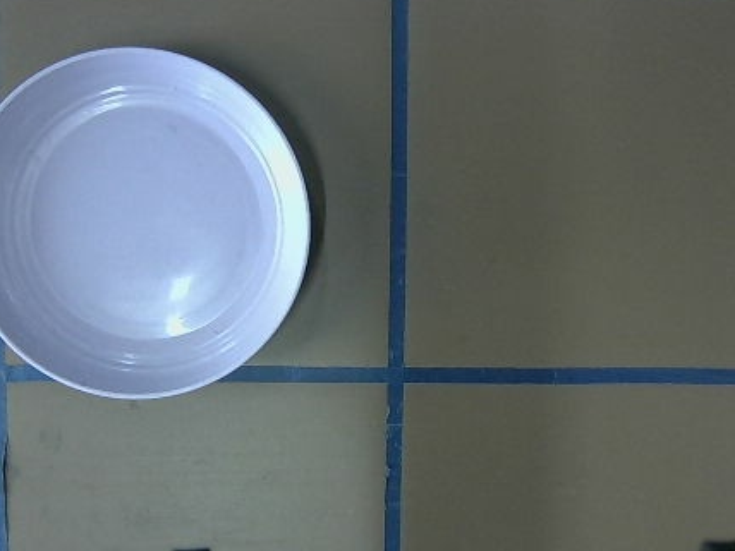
Q: the depth at the surface at x=615, y=417? Answer in inches.
A: The depth of the surface at x=615, y=417 is 19.3 in.
Q: Please report the distance between the lens and the surface at x=486, y=349. Answer in inches.
A: From the viewpoint of this photo, the surface at x=486, y=349 is 19.2 in away.
Q: distance from camera to the surface at x=14, y=357? Answer in inches.
A: From the lens, the surface at x=14, y=357 is about 19.2 in away.
Q: Kindly provide the distance between the surface at x=486, y=349 and the surface at x=255, y=236. Answer in inches.
A: The surface at x=486, y=349 and the surface at x=255, y=236 are 6.2 in apart.
